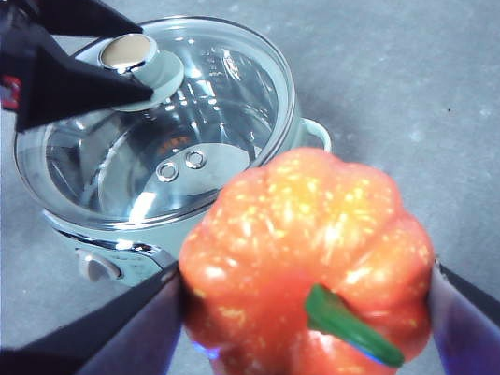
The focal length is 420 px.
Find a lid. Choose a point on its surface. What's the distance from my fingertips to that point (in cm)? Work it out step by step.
Where the fingertips would meet: pixel (306, 271), depth ≈ 13.4 cm
Lid: pixel (135, 164), depth ≈ 46.0 cm
Forward = object depth - fingertip depth = 46.0 - 13.4 = 32.6 cm
Right of the fingertips ≈ -18.5 cm
Down from the fingertips ≈ -5.5 cm
Distance = sqrt(forward^2 + right^2 + down^2) = sqrt(32.6^2 + (-18.5)^2 + (-5.5)^2) = 37.9 cm
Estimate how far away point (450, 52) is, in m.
0.565
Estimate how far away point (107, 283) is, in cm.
42.9
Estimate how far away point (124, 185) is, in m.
0.444
